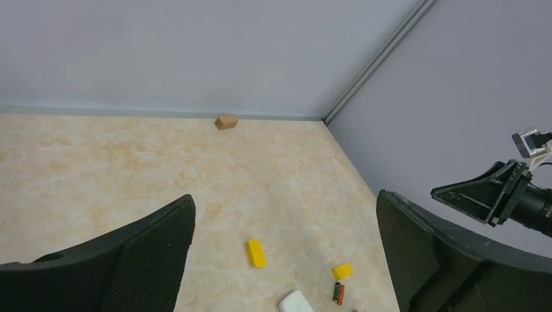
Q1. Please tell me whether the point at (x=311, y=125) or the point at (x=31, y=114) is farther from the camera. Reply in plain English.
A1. Of the point at (x=311, y=125) and the point at (x=31, y=114), the more distant from the viewpoint is the point at (x=311, y=125).

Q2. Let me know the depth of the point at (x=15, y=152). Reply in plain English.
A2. The camera is separated from the point at (x=15, y=152) by 49.7 cm.

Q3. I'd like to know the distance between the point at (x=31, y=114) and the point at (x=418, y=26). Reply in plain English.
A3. The 3D distance between the point at (x=31, y=114) and the point at (x=418, y=26) comes to 95.1 cm.

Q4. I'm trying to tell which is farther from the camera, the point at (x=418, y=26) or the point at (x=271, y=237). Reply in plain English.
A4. In this photo, of the point at (x=418, y=26) and the point at (x=271, y=237), the more distant one is the point at (x=418, y=26).

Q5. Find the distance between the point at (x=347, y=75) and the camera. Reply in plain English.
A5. From where the picture was taken, the point at (x=347, y=75) is about 99.4 cm away.

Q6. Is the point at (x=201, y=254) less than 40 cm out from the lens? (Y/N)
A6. N

